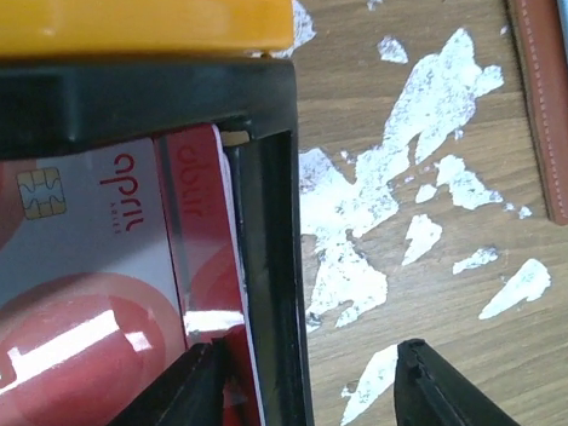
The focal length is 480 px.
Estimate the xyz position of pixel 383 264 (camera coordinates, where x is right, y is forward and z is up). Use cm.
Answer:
(3.3, 15.9, -1.7)

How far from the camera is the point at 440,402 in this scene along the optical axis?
6.8cm

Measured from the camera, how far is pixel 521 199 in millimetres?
169

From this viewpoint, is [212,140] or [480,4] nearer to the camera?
[212,140]

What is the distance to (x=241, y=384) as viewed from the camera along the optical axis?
103 millimetres

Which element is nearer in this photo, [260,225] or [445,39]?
[260,225]

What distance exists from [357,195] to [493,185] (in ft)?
0.173

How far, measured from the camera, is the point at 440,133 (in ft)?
0.499

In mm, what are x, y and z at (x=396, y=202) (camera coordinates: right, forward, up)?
(37, 154, 3)

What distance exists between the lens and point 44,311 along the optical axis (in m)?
0.107

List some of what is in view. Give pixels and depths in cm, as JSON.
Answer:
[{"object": "red plastic credit cards", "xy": [55, 305], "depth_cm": 10.8}, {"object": "black-and-orange plastic compartment tray", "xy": [265, 269], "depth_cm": 10.8}, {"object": "small white scraps", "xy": [429, 110], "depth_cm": 14.9}]

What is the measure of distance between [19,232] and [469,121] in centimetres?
13.3

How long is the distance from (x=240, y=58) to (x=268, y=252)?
44mm

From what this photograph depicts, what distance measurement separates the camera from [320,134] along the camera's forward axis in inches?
5.54

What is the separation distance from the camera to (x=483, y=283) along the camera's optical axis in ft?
0.571

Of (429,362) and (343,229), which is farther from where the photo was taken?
(343,229)

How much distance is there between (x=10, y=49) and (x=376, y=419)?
16.9 centimetres

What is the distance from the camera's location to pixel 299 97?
0.446ft
